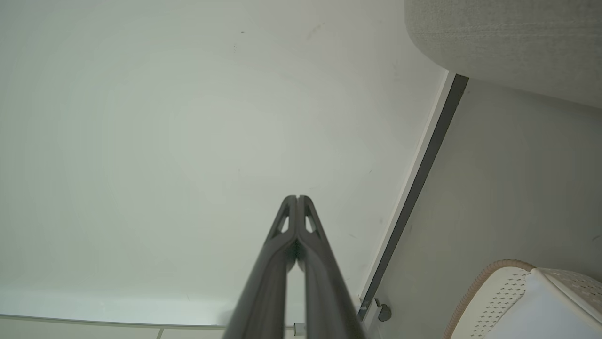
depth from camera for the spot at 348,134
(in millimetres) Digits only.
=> 654
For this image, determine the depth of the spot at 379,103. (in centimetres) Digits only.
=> 61.3
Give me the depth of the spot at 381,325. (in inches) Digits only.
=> 38.2
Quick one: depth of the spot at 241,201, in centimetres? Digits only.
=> 75.6
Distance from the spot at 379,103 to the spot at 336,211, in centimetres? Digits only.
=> 36.6
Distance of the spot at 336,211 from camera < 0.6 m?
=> No.
